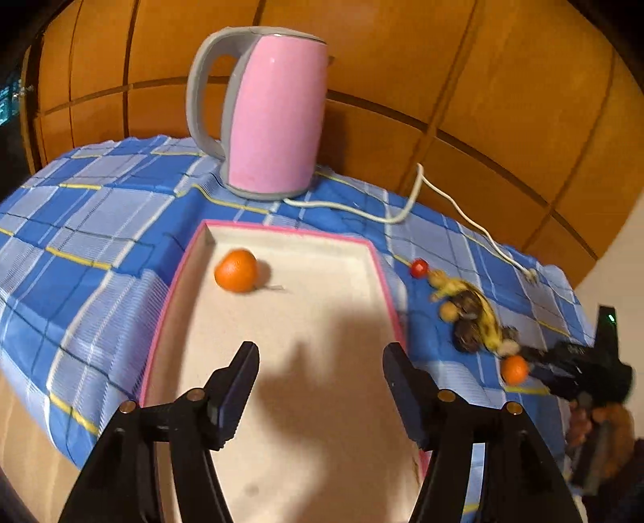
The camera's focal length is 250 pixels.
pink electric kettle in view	Yes.
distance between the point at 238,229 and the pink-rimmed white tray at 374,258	147 mm.
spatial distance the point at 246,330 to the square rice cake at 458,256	Not in frame.
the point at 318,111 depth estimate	270 mm.
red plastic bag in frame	No.
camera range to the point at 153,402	123 mm.
